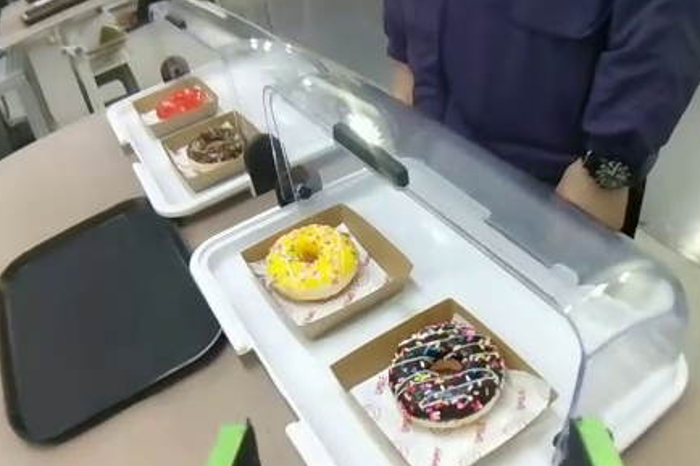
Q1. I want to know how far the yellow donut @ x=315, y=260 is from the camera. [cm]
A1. 58.9 cm

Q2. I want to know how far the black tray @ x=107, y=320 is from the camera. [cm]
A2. 61.1 cm

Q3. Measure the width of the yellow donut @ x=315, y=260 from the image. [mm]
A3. 91 mm

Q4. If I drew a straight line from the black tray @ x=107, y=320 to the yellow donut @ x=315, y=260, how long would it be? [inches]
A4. 9.9 in

